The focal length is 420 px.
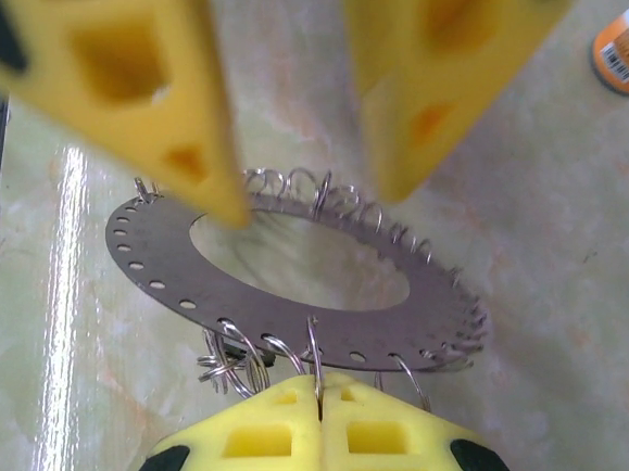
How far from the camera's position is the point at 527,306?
245 millimetres

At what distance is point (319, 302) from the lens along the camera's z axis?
0.740 feet

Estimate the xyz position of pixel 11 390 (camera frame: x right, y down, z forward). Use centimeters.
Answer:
(-13.9, 7.1, 19.2)

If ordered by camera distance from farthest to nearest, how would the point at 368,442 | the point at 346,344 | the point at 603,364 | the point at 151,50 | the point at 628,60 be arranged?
1. the point at 628,60
2. the point at 603,364
3. the point at 346,344
4. the point at 368,442
5. the point at 151,50

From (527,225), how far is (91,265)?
247 mm

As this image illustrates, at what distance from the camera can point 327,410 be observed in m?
0.074

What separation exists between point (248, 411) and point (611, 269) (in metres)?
0.270

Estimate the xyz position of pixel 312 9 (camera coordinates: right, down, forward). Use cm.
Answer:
(-0.1, -14.6, 26.9)

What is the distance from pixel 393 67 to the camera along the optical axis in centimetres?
5.7

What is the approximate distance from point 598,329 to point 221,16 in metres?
0.295

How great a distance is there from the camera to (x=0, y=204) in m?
0.210

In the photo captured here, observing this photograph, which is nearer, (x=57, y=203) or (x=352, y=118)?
(x=57, y=203)

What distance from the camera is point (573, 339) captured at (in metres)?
0.245

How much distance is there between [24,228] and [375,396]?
0.206 metres

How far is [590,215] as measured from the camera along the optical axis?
268 mm

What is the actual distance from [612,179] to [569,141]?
0.037 metres

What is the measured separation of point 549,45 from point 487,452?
320 millimetres

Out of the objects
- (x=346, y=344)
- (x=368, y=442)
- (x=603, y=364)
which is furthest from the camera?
(x=603, y=364)

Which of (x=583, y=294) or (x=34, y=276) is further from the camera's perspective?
(x=583, y=294)

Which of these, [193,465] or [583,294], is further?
[583,294]

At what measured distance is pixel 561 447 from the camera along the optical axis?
0.229 meters

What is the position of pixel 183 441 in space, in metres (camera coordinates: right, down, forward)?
(-0.020, 0.032, 0.066)

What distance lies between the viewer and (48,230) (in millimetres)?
211
